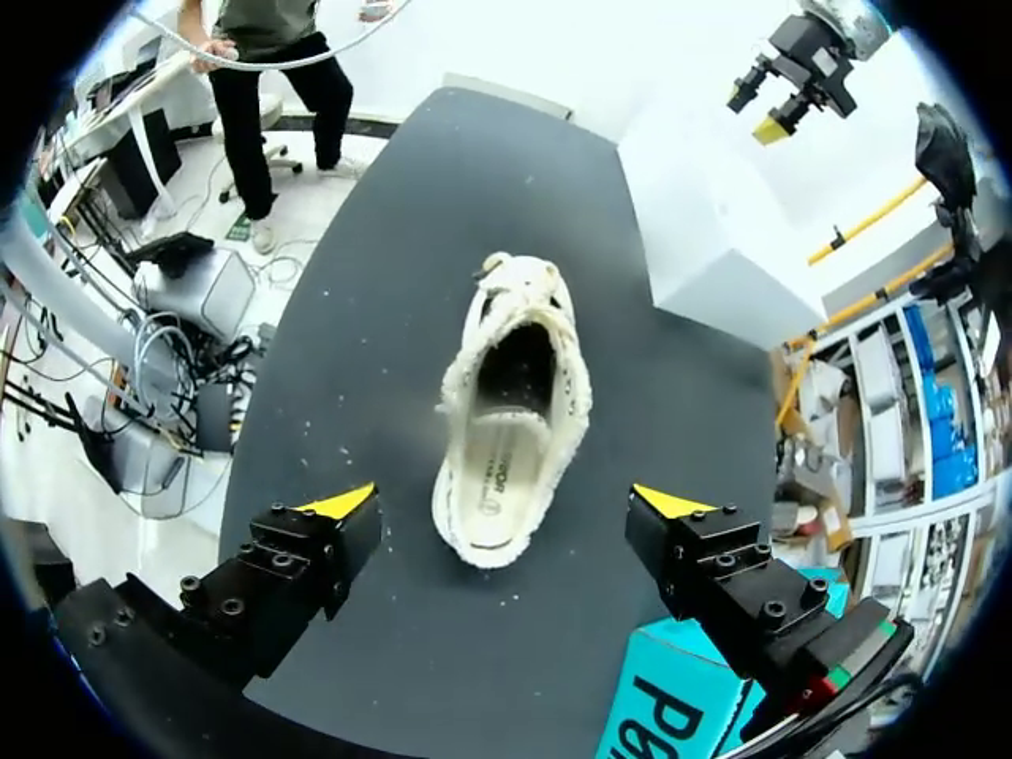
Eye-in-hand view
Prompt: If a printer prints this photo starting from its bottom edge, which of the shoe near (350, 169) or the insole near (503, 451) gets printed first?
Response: The insole.

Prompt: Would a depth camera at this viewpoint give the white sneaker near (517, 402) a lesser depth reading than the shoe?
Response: Yes.

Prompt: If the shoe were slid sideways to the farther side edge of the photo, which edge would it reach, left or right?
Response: Right.

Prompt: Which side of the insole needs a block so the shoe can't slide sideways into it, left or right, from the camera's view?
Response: Left.

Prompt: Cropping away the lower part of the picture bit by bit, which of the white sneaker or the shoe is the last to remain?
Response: The shoe.

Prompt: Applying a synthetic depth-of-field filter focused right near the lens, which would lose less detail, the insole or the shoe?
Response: The insole.

